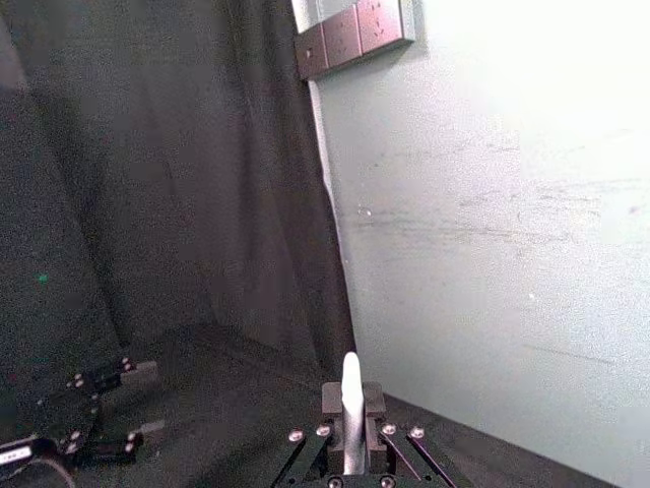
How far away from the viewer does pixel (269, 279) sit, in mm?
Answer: That's 918mm.
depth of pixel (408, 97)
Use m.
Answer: About 0.720m from the camera.
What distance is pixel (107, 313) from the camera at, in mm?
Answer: The depth is 780mm.
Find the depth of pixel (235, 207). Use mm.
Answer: Around 868mm.
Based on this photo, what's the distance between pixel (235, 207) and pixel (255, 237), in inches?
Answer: I'd say 3.1in.
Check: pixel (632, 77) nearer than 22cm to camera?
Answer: no
